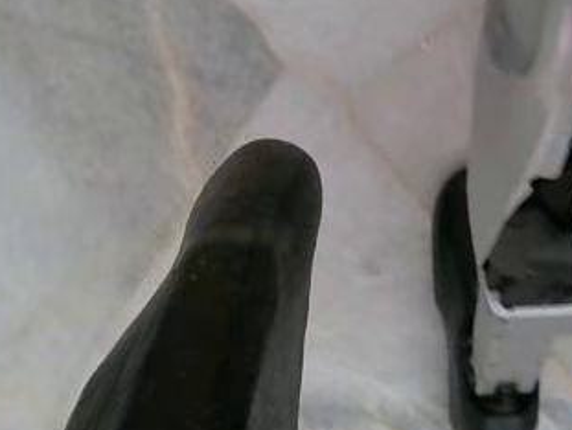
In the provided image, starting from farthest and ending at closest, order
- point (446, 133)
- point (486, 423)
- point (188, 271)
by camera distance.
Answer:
point (446, 133) → point (486, 423) → point (188, 271)

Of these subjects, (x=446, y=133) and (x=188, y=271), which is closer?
(x=188, y=271)

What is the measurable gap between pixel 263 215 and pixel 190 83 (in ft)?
1.651

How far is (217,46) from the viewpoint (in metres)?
0.570

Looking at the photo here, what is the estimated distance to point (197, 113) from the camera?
1.874 ft

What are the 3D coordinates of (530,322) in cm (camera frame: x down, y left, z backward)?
(5.3, -11.9, -35.7)

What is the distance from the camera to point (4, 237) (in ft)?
1.933

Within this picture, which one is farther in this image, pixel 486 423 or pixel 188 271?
pixel 486 423

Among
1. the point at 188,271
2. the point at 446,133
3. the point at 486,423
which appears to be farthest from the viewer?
the point at 446,133

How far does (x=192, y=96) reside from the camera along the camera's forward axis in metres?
0.572

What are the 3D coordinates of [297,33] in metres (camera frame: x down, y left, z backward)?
(-0.137, -0.008, -0.562)

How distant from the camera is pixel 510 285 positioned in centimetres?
32.6

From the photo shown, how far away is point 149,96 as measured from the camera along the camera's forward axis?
22.72 inches

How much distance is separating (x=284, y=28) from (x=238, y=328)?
520 millimetres

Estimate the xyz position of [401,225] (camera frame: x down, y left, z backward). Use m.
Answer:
(0.008, -0.085, -0.547)

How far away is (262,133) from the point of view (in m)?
0.563

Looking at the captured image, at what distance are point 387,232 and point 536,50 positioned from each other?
0.325 meters

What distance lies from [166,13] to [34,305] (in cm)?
23.7

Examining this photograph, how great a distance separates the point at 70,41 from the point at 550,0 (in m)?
0.451

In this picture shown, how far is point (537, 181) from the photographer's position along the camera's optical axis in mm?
270

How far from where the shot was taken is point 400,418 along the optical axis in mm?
543

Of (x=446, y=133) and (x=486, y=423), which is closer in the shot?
(x=486, y=423)

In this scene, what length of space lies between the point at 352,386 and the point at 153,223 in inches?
7.42
